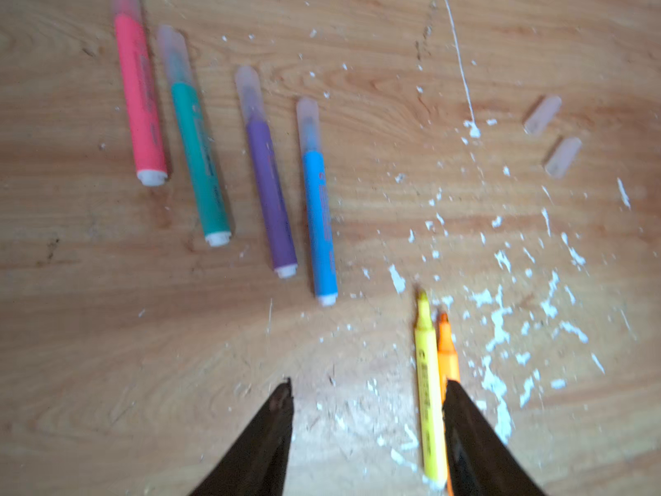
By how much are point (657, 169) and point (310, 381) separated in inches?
15.70

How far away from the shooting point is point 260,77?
0.678 feet

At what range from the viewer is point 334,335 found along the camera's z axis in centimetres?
19.9

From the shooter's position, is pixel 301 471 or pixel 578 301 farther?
pixel 578 301

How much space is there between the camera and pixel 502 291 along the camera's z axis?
21.8 centimetres

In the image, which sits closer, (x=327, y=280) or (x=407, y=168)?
(x=327, y=280)

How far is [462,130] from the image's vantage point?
225 mm

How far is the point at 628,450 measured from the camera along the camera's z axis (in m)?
0.221

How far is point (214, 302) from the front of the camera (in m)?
0.191

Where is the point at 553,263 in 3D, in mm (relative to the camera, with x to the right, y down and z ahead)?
(199, 13, 226)

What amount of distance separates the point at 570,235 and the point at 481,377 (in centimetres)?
14.8

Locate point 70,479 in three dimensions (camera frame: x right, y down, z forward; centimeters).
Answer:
(-14.1, 11.8, 17.6)

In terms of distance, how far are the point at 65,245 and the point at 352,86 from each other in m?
0.211

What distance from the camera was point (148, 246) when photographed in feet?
0.619

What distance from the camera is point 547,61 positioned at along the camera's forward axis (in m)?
0.243

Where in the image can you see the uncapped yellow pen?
(428,387)

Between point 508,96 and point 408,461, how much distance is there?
296 millimetres

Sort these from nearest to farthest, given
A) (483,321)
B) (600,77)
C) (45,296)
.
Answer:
1. (45,296)
2. (483,321)
3. (600,77)
